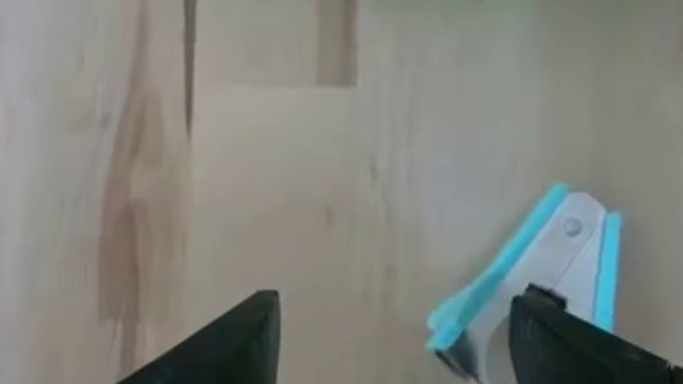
Input: What is the distance between the camera and pixel (69, 176)?
(a) 0.170 meters
(b) 0.088 meters
Output: (a) 0.170 meters
Input: Between pixel (360, 279) and pixel (150, 371), which is further from where the shot was taken?
(a) pixel (150, 371)
(b) pixel (360, 279)
Output: (b) pixel (360, 279)
Input: What is the direct line distance between pixel (360, 279) and pixel (530, 174)?
(a) 0.060 meters
(b) 0.024 meters
(c) 0.038 meters
Output: (a) 0.060 meters
Input: Compute the depth of pixel (437, 59) in camera coordinates.
(a) 0.173 meters
(b) 0.300 meters
(c) 0.518 meters
(d) 0.896 meters
Output: (a) 0.173 meters
Input: From the camera, how far is pixel (530, 174)?
(a) 0.168 meters
(b) 0.118 meters
Output: (a) 0.168 meters
